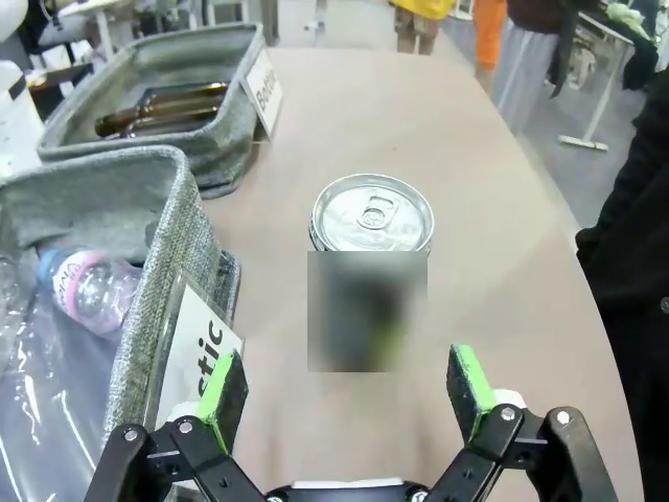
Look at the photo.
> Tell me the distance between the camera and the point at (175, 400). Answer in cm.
roughly 17.0 cm
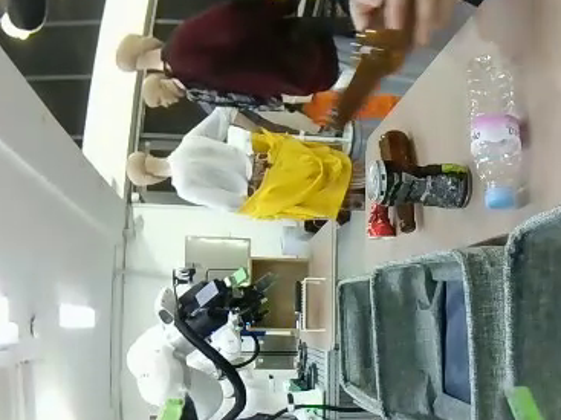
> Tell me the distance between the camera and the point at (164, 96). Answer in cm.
roughly 287.3 cm
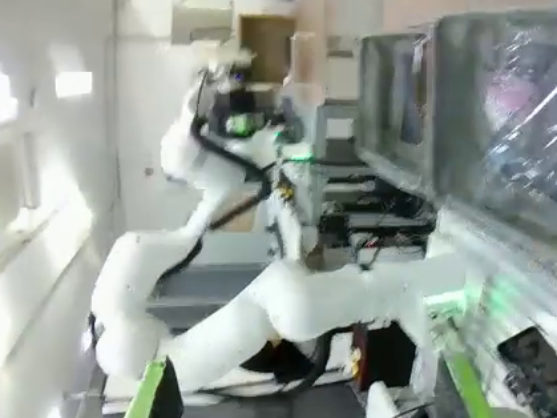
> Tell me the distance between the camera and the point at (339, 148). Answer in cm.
roughly 240.2 cm
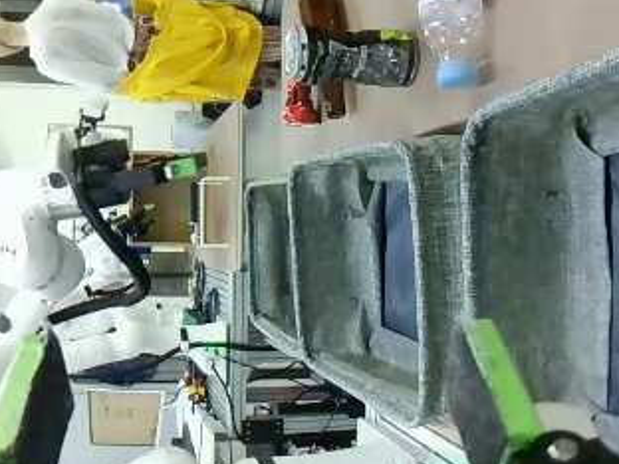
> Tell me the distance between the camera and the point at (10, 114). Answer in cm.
roughly 579.7 cm
